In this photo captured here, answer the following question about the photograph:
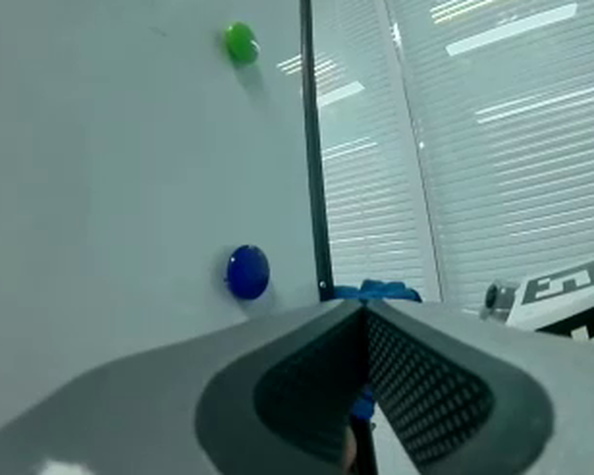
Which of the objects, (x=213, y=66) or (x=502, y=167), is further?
(x=502, y=167)

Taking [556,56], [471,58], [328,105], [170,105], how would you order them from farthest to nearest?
[328,105] → [471,58] → [556,56] → [170,105]

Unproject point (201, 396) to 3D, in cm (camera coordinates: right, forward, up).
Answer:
(-2.1, 6.2, -3.4)

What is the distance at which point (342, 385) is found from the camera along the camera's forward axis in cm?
10.4

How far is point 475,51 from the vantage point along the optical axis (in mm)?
522

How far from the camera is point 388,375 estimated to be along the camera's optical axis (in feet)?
0.32

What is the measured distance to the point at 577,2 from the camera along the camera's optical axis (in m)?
0.33

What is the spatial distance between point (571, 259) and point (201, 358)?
2.268ft

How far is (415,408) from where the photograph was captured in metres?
0.08

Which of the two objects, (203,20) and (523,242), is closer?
(203,20)

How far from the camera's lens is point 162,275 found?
0.15 metres

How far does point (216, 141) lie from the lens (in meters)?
0.18

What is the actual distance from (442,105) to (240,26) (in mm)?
603

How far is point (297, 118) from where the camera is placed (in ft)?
0.80

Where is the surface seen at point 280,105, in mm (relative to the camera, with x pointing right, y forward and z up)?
(-17, 226, 108)

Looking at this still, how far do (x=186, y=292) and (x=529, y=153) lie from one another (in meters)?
0.67

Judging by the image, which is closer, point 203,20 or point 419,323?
point 419,323

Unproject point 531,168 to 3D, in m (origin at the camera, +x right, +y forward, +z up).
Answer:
(0.498, 0.487, 0.121)

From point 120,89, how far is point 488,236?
679 mm

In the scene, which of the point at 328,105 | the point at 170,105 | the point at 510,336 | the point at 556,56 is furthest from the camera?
the point at 328,105

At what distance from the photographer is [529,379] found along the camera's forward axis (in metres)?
0.05

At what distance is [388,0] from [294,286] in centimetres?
89.8

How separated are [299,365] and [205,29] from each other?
203 mm
